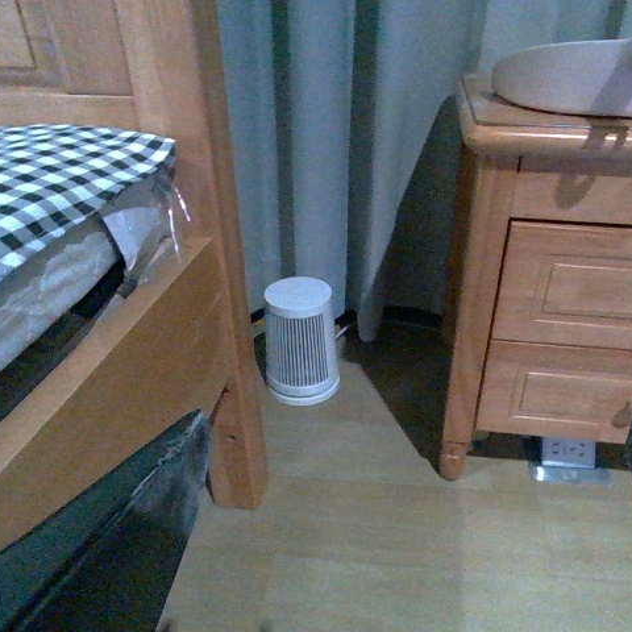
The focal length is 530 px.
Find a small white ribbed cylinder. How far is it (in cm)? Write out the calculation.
Pixel: (302, 340)
Opposite edges: (302, 277), (302, 404)
Apparent size = 404 - 277 = 127 px
Real size: about 21.9 cm
Distance = focal length * real size / apparent size = 530 * 21.9 / 127 = 91.4 cm
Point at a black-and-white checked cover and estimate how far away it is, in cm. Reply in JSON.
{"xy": [42, 186], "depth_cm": 31.1}
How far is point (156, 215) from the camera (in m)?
0.420
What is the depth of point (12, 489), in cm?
25.0
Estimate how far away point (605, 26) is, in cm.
69.7
